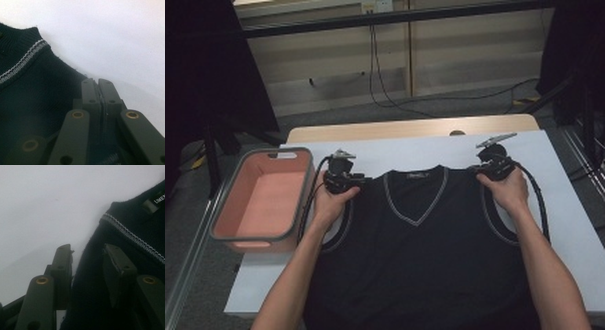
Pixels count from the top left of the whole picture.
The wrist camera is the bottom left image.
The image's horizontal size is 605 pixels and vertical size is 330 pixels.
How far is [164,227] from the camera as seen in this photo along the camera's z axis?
0.515 ft

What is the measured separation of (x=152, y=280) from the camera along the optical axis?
2.77 inches

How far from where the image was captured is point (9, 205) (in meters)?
0.144

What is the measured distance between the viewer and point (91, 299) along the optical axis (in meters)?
0.092

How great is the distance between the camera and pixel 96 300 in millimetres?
92

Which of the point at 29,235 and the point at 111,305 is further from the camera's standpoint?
the point at 29,235

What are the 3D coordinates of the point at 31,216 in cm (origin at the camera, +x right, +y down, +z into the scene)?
(-4.9, -3.0, 14.2)

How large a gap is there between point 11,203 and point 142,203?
0.140 m

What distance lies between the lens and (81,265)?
10.8 centimetres

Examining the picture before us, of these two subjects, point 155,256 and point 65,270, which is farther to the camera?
point 155,256

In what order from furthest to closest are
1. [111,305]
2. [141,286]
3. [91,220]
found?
[91,220] → [111,305] → [141,286]

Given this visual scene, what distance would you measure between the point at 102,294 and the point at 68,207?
0.324ft

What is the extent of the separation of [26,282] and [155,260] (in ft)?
0.332

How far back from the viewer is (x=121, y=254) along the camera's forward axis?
0.293ft

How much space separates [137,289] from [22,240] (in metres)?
0.101

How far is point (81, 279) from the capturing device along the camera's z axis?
0.323 feet

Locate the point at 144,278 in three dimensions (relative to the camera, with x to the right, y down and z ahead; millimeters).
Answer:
(28, 14, 71)
